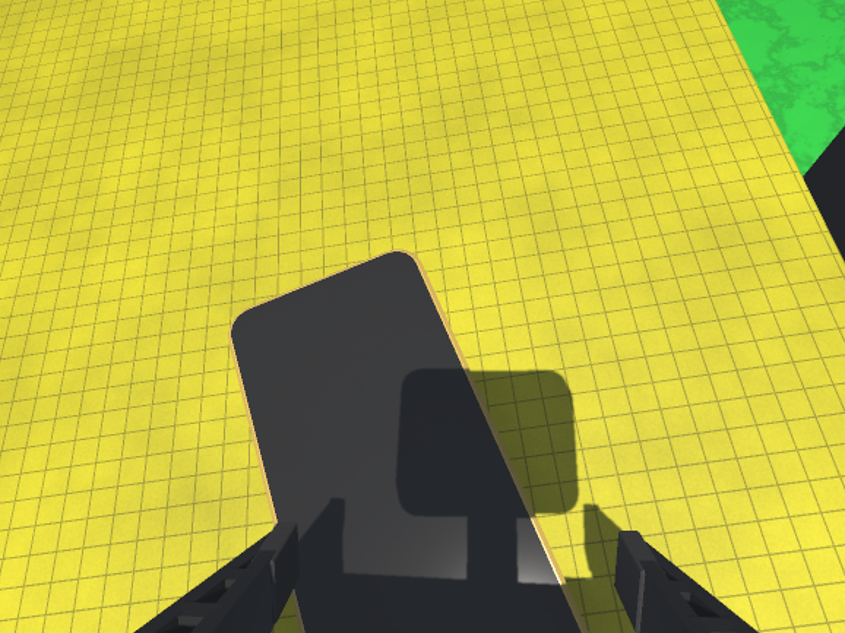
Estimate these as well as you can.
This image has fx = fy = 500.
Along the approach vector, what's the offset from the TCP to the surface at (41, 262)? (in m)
0.109
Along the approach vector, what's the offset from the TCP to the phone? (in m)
0.040
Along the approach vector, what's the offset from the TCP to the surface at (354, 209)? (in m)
0.110
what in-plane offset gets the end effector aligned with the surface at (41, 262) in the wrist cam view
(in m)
0.181 to the left, then 0.065 up
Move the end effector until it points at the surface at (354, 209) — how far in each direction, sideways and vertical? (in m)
0.044 to the left, then 0.087 up
